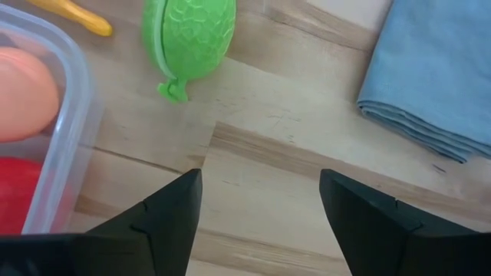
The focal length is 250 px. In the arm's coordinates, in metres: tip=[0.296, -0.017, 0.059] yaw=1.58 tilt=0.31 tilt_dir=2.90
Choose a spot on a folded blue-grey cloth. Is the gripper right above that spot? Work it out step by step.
Folded blue-grey cloth: pixel (430, 77)
Going straight down, the gripper lands at: (252, 157)
Error right in the picture ~ 0.132 m
Error up in the picture ~ 0.059 m
Picture right, in the arm's axes = (cos(yaw), sin(yaw)) = (cos(1.58), sin(1.58)) = (-0.009, 1.000)
Picture up, in the arm's axes = (-sin(yaw), cos(yaw)) = (-1.000, -0.009)
Move = error right * picture right + error up * picture up = 0.132 * (-0.009, 1.000) + 0.059 * (-1.000, -0.009) = (-0.060, 0.131) m
New position = tip + move = (0.296, -0.017) + (-0.060, 0.131) = (0.236, 0.114) m
Length of the move = sqrt((-0.060)**2 + 0.131**2) = 0.144 m
Lined up (within 0.02 m)? 0.144 >= 0.02, so no
